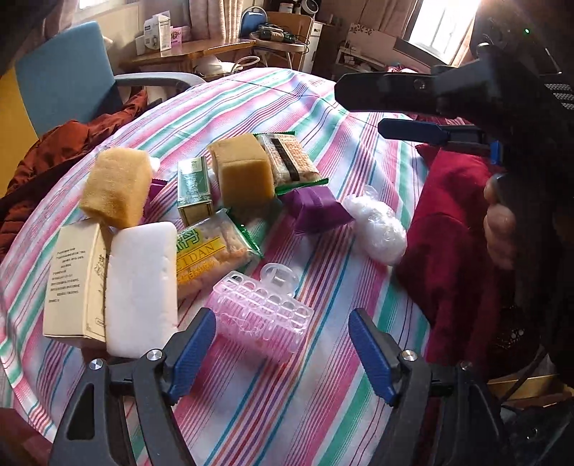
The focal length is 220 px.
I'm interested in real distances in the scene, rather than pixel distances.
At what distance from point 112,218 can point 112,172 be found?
1.67 inches

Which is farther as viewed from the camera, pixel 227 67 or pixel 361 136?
pixel 227 67

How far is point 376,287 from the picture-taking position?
0.19 meters

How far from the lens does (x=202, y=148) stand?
0.839 ft

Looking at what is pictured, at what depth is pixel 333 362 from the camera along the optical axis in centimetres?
14.9

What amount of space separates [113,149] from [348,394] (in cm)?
29.2

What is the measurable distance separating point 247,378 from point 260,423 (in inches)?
1.42

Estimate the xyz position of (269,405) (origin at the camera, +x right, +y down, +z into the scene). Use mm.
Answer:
(-9, 110, 128)

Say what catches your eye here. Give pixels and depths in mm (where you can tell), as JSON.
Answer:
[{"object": "green box", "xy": [193, 186], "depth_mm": 183}, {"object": "clear plastic wad", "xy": [377, 229]}, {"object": "pink hair roller", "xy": [261, 315], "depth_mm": 129}, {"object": "white foam block", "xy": [142, 286], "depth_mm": 126}, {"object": "cream box", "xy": [72, 280]}, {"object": "striped tablecloth", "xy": [287, 412], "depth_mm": 127}]

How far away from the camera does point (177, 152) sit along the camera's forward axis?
0.25 metres

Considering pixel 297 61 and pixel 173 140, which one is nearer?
pixel 173 140

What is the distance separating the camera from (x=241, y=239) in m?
0.18

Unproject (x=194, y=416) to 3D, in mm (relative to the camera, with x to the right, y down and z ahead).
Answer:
(-62, 118, 115)

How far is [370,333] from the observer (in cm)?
8.9

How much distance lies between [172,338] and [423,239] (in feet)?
0.67

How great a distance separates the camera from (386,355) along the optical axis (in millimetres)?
74

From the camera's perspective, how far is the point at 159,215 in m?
0.20

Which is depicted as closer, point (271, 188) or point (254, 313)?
point (254, 313)
